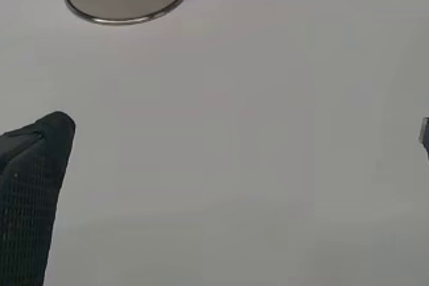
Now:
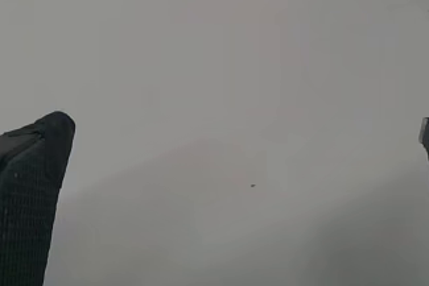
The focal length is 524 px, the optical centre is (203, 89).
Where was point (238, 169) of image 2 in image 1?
out of view
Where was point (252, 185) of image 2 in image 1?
out of view
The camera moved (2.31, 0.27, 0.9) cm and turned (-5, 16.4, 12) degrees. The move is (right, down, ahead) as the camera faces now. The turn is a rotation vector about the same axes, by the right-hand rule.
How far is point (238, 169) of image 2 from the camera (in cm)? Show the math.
Match in image 1: out of view, so can't triangulate
Estimated depth ≈ 14.4 cm
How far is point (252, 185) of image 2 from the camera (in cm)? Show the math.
Match in image 1: out of view, so can't triangulate
Estimated depth ≈ 14.1 cm
